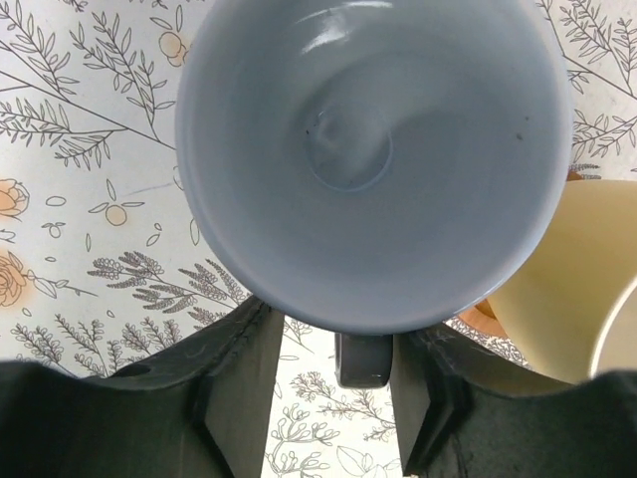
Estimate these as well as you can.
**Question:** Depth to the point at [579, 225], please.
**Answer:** That's 12.4 cm.

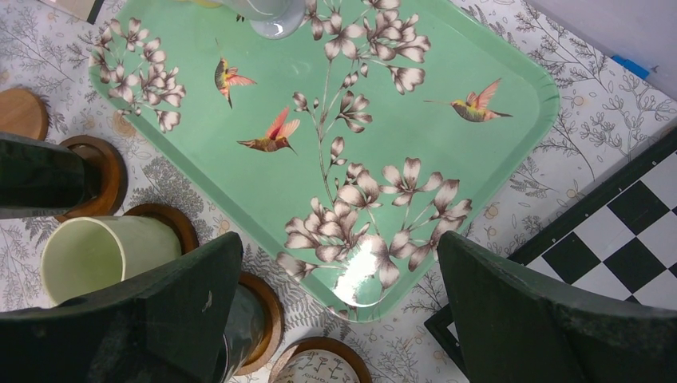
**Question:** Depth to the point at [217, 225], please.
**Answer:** That's 38.6 cm.

